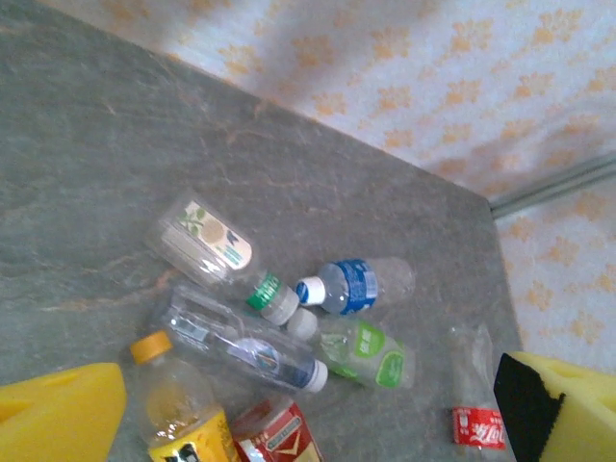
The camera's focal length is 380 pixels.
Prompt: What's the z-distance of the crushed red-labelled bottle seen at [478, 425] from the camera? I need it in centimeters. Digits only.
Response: 48.5

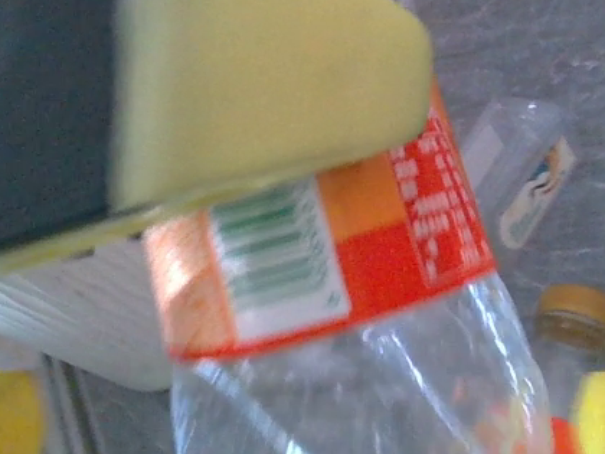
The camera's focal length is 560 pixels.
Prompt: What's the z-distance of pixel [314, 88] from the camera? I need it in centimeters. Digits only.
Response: 6.5

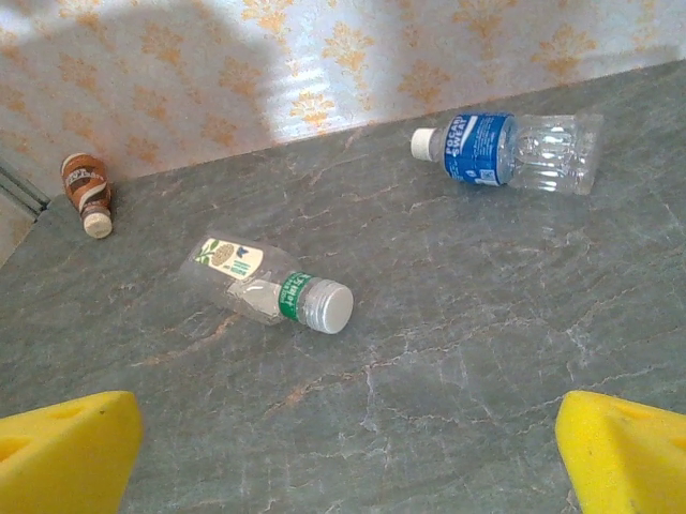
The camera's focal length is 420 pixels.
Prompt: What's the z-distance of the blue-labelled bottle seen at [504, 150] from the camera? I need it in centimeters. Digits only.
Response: 34.5

